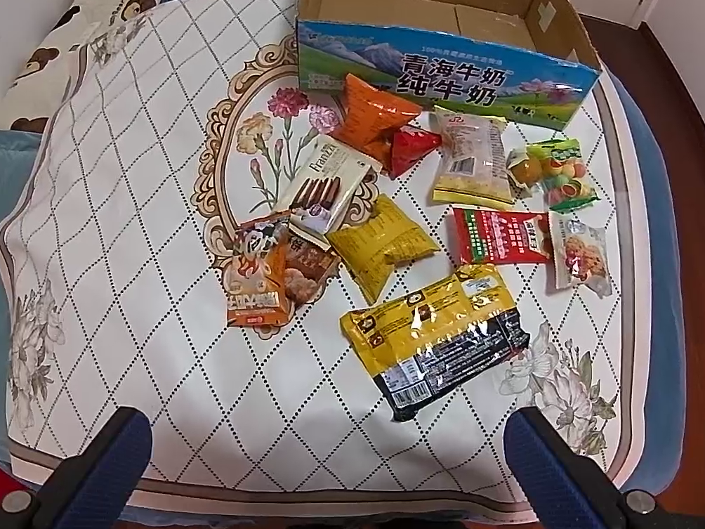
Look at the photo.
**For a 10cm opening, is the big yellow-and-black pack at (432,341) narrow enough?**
no

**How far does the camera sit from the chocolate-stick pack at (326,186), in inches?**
26.9in

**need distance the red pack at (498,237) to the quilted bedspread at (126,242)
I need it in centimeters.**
61.7cm

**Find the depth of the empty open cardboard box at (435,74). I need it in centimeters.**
63.4cm

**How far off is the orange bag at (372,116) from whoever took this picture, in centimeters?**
65.3cm

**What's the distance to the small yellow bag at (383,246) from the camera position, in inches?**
25.4in

